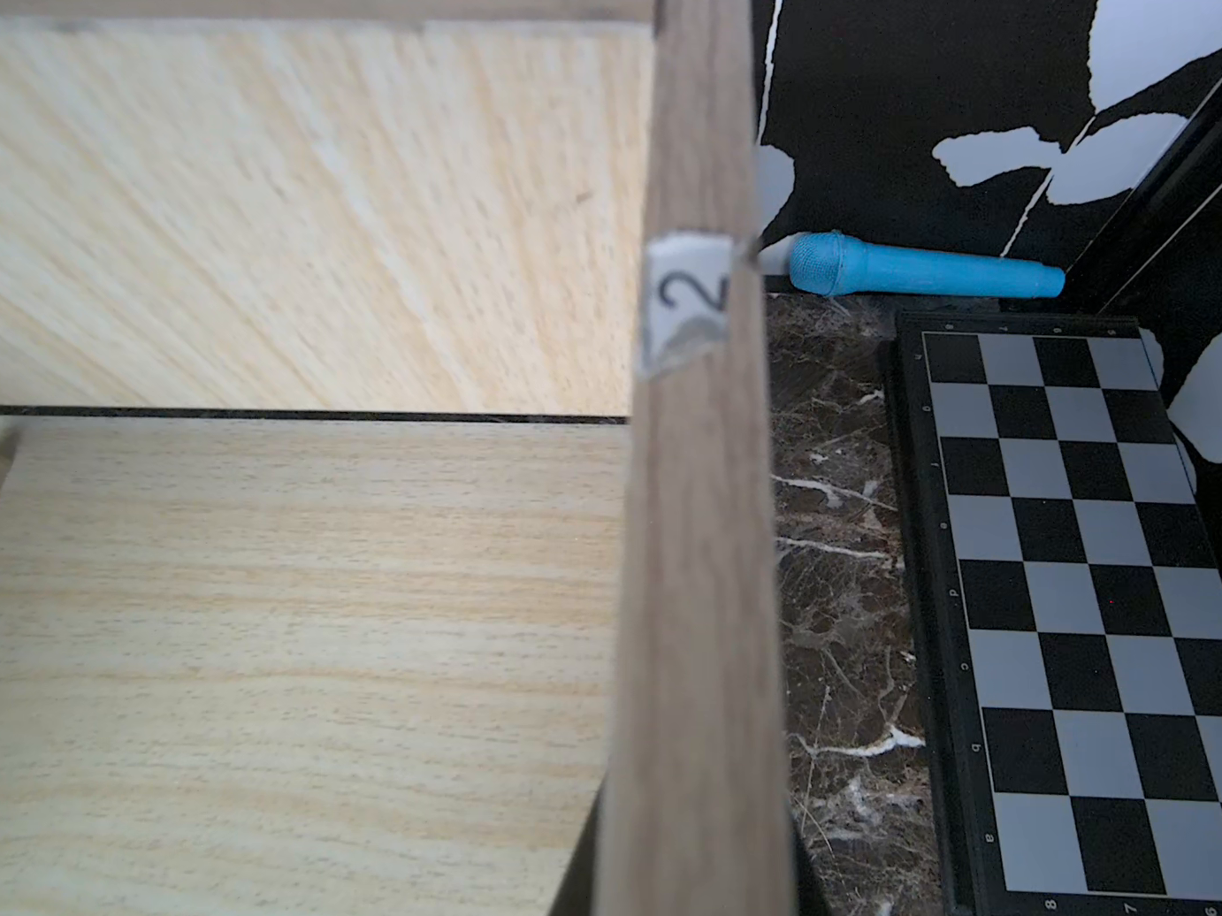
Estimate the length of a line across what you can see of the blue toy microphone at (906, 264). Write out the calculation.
Physical size ≈ 21.9 cm
Edge pixels: (789, 263), (1047, 266)
Size in the image = sqrt((1047 - 789)^2 + (266 - 263)^2) = 258 px
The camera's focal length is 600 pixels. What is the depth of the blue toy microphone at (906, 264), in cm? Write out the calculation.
Depth = focal length * physical size / size in the image = 600 * 21.9 / 258 = 50.9 cm
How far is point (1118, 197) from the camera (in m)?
0.45
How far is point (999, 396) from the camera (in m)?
0.41
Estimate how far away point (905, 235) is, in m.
0.49
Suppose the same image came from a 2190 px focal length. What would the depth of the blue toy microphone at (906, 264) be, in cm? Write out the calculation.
Depth = focal length * physical size / size in the image = 2190 * 21.9 / 258 = 185.9 cm
